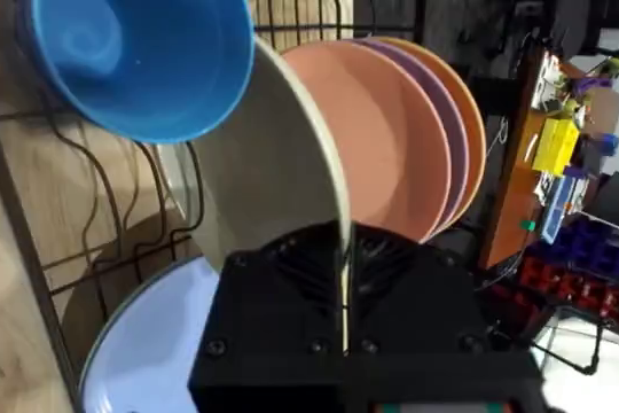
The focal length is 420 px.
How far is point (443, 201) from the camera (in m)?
0.287
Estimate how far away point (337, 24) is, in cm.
39.4
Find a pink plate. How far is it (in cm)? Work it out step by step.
Position in the image: (385, 137)
Opposite edges: (341, 40), (426, 239)
Size in the image = √((426 - 341)² + (239 - 40)²) = 216 px
Actual size ≈ 15.2 cm
Distance = focal length × actual size / size in the image = 420 × 15.2 / 216 = 29.6 cm
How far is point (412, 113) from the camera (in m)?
0.289
